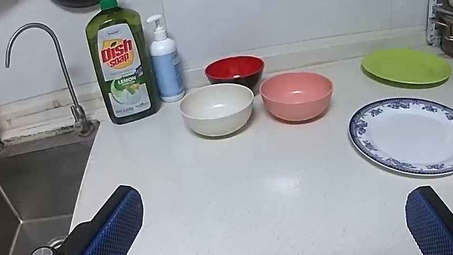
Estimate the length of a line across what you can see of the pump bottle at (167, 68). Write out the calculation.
Physical span ≈ 16.4 cm
Endpoints: (154, 15), (176, 101)
Span in pixels = sqrt((176 - 154)^2 + (101 - 15)^2) = 89 px
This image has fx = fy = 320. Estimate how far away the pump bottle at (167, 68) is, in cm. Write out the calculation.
Distance = focal length * physical span / span in pixels = 320 * 16.4 / 89 = 59.0 cm
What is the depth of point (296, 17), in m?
0.67
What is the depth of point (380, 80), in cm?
60.7
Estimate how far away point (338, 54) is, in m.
0.72
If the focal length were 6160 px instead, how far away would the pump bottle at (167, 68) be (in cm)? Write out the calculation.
Distance = focal length * physical span / span in pixels = 6160 * 16.4 / 89 = 1135.1 cm
